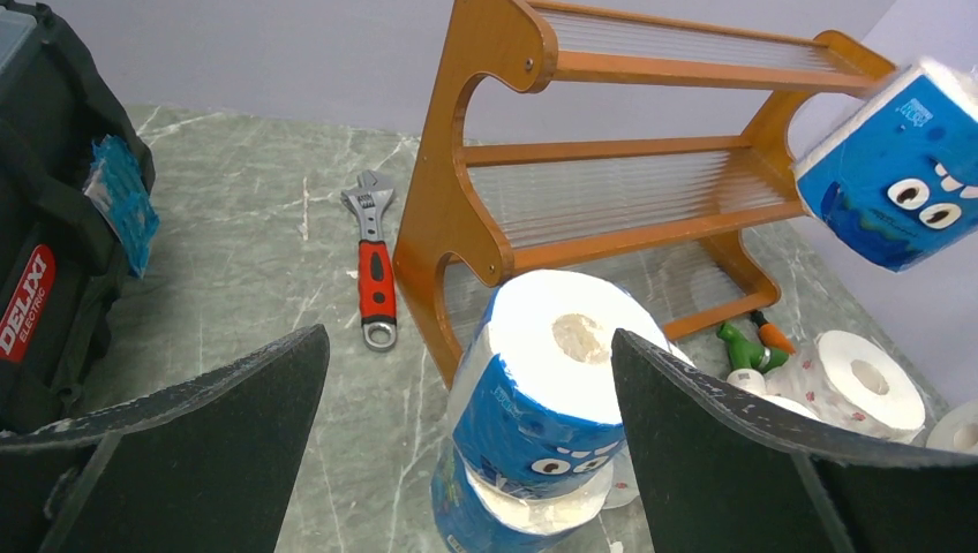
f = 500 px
tcp to the blue roll near (534, 415) along the approach axis, how far
No need to be exact.
Approx. 22 millimeters

Is the blue roll near (534, 415) on the gripper's right or left side?
Right

